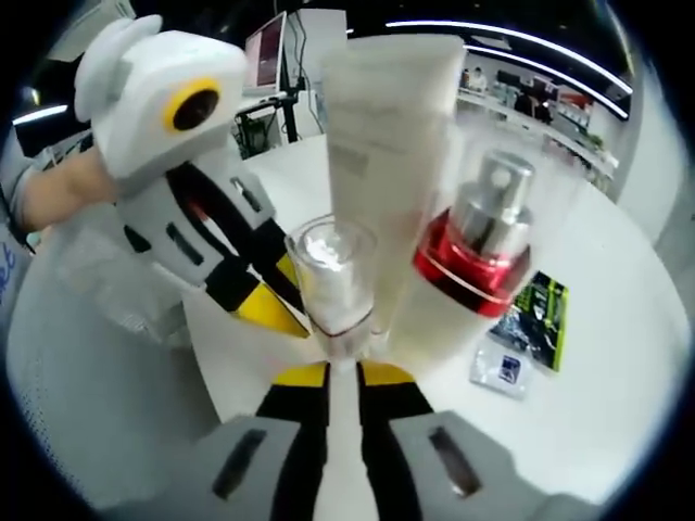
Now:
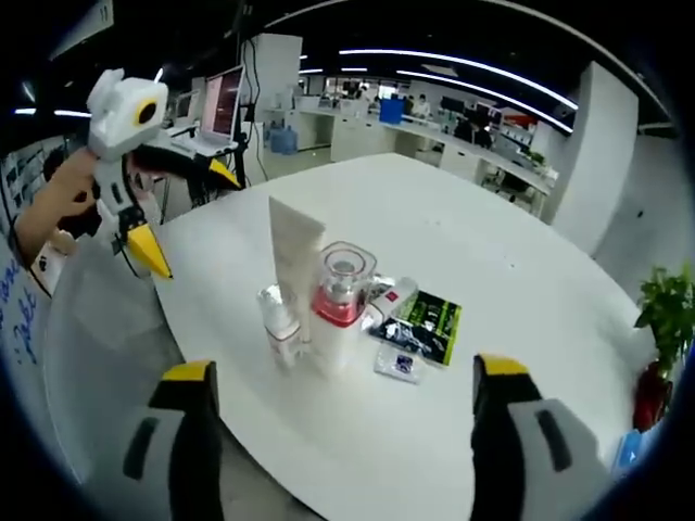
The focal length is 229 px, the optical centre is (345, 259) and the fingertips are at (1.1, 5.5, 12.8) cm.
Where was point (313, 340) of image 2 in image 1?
[399, 326]
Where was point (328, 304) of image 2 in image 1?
[458, 256]
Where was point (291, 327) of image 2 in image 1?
[357, 307]
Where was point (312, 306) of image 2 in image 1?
[415, 259]
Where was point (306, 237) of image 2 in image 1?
[416, 80]
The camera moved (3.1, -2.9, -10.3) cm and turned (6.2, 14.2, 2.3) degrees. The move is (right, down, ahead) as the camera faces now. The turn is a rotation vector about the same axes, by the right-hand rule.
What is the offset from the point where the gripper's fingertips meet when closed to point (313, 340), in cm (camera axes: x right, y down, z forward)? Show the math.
Same point in image 1: (399, 326)
Lens distortion: too large to triangulate
Estimated depth ≈ 20.5 cm
Right of the camera ≈ -3.0 cm
Down from the camera ≈ 7.6 cm
Offset = (right, down, depth) − fingertips = (-3.0, 7.6, 20.5) − (1.1, 5.5, 12.8) = (-4.1, 2.1, 7.7) cm
Between the fingers? no
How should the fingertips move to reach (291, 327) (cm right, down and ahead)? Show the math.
Same point in image 1: (357, 307)
Lens distortion: too large to triangulate
Estimated depth ≈ 19.3 cm
Right of the camera ≈ -4.8 cm
Down from the camera ≈ 6.0 cm
Offset = (right, down, depth) − fingertips = (-4.8, 6.0, 19.3) − (1.1, 5.5, 12.8) = (-5.9, 0.5, 6.5) cm
Between the fingers? no
